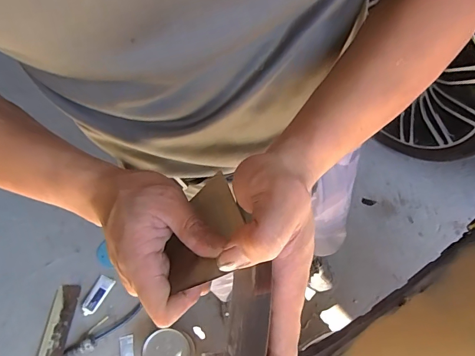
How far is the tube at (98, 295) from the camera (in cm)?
132.4
